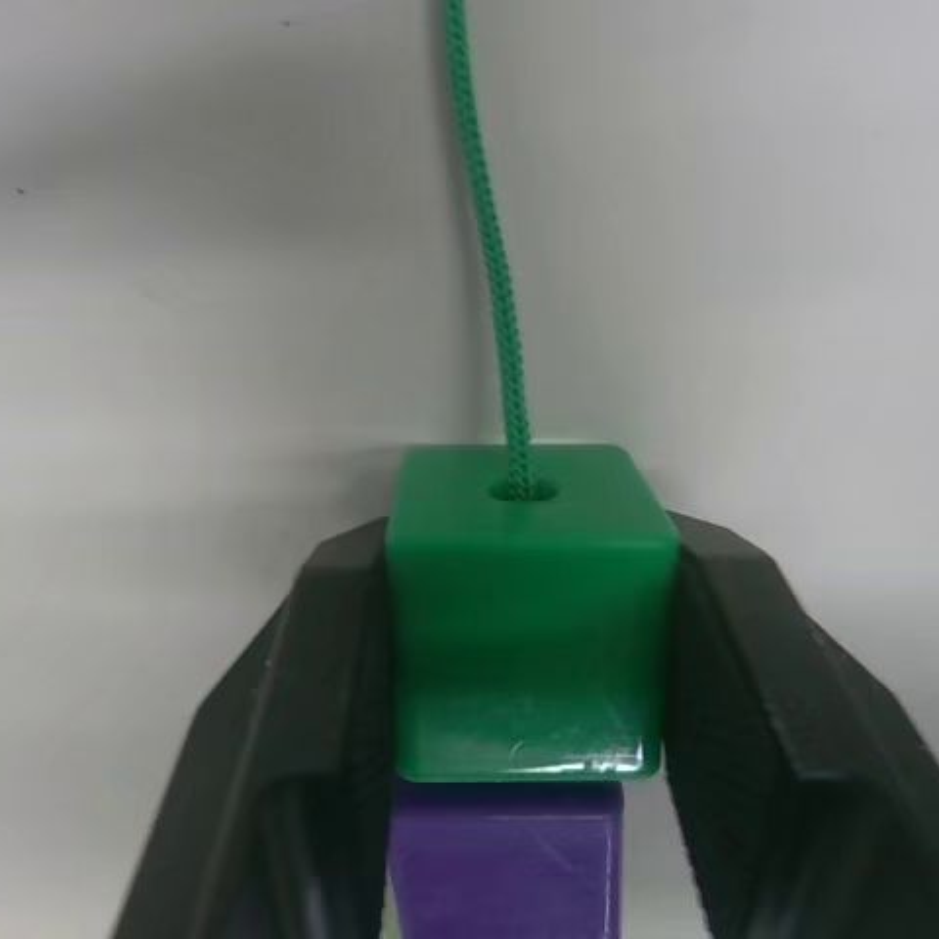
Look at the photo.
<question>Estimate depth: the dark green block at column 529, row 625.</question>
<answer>roughly 76 mm</answer>
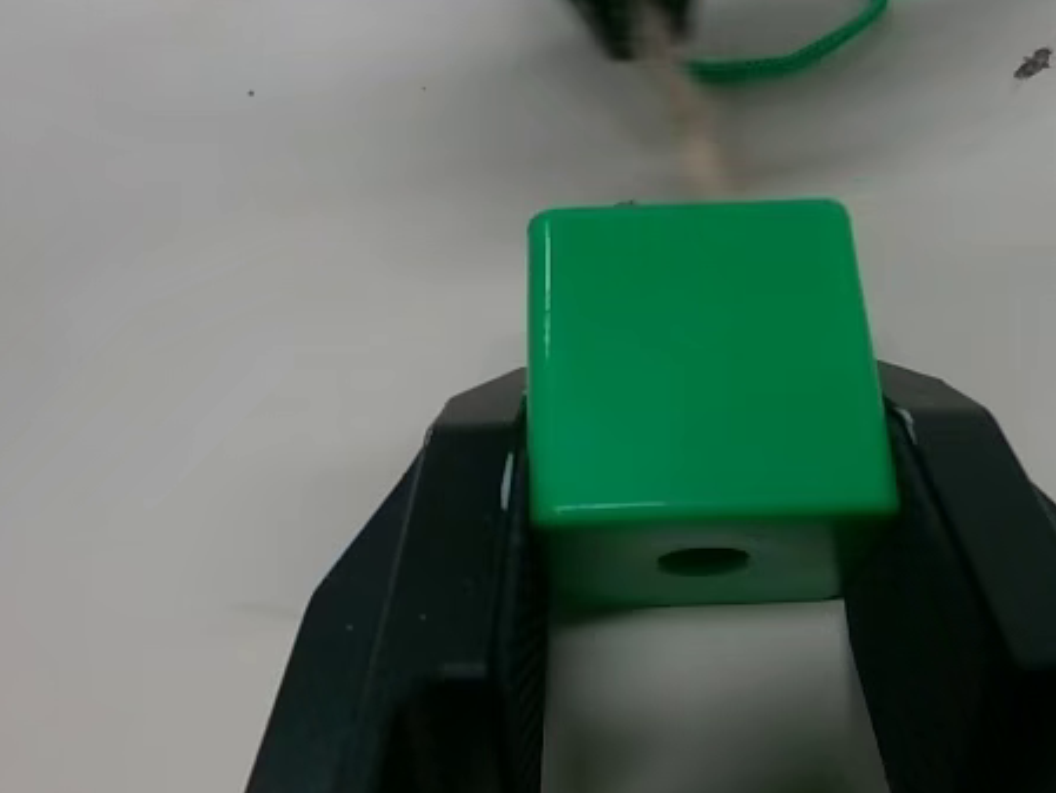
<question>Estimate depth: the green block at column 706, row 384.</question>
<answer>roughly 68 mm</answer>
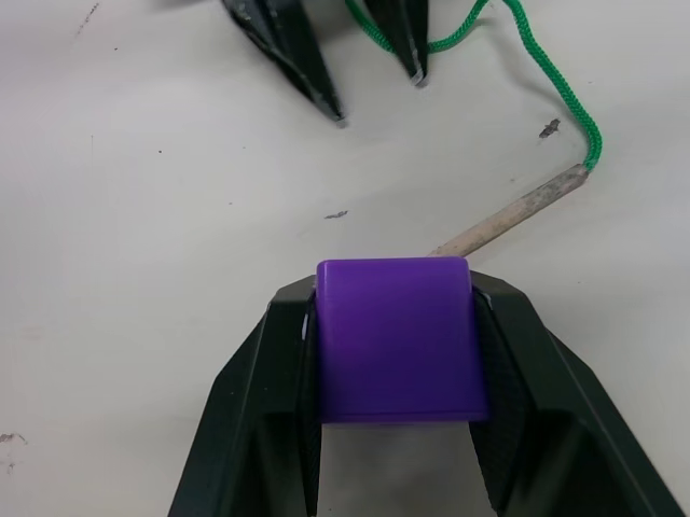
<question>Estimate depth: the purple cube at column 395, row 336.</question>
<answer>roughly 74 mm</answer>
